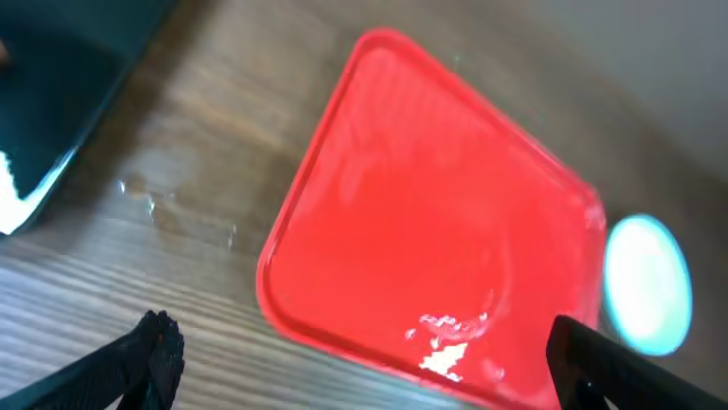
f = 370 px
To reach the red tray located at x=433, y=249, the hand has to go right.
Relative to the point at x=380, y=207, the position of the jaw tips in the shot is lower.
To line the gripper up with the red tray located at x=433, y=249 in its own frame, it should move 0.07 m right and 0.12 m down.
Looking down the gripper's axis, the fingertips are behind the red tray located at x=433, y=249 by 0.23 m.
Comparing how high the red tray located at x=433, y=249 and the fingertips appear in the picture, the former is higher.
